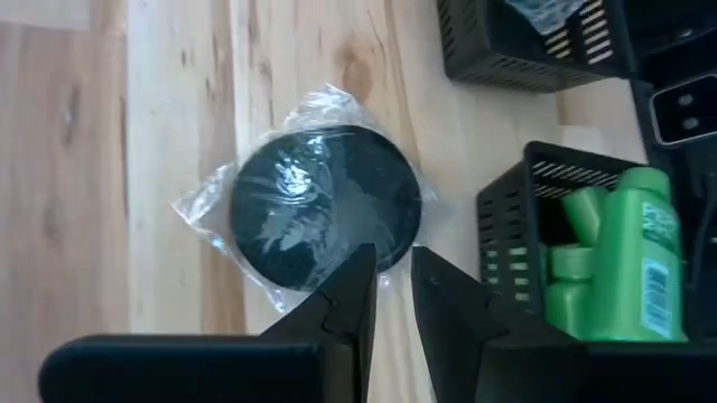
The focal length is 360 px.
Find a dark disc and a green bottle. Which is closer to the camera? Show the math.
Dark disc: pixel (327, 189), depth ≈ 17.3 cm
Green bottle: pixel (635, 306), depth ≈ 14.8 cm
Compare the depths: 14.8 < 17.3
Closer to the camera: green bottle
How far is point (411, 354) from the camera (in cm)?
18.3
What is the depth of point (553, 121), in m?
0.255
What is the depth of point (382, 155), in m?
0.187
